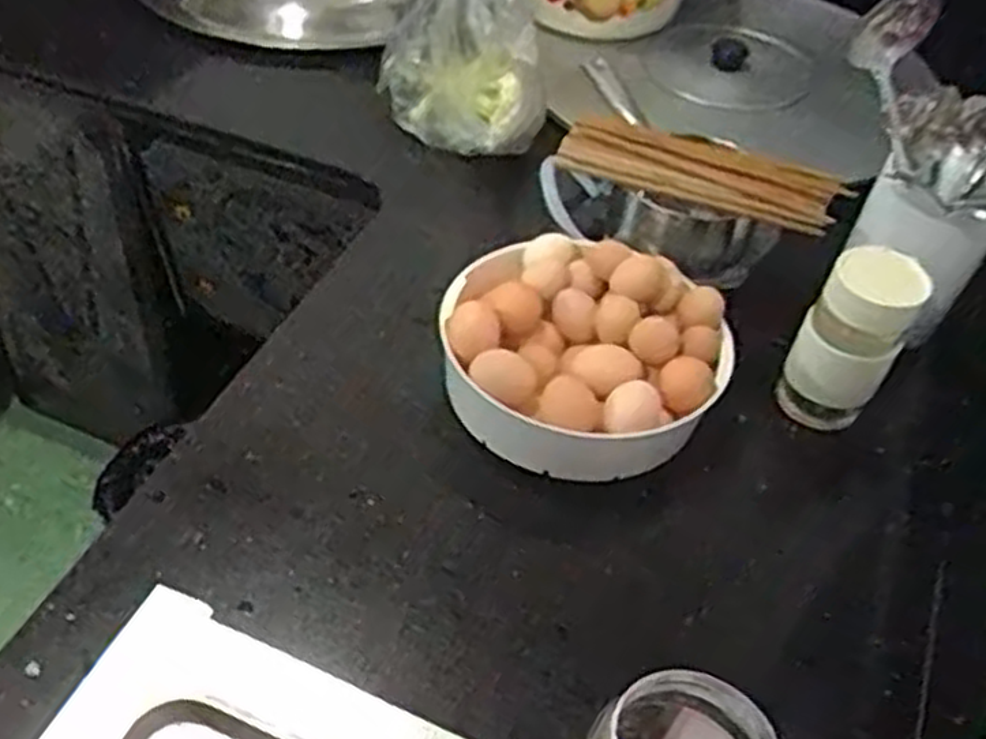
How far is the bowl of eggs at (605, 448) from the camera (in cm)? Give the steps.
Edge pixels: (444, 293), (714, 403)
Physical size ~ 23.2 cm
Size in pixels = sqrt((714 - 444)**2 + (403 - 293)**2) = 292 px
Focal length ~ 940 px
Distance from the camera = focal length * physical size / size in pixels = 940 * 23.2 / 292 = 74.7 cm
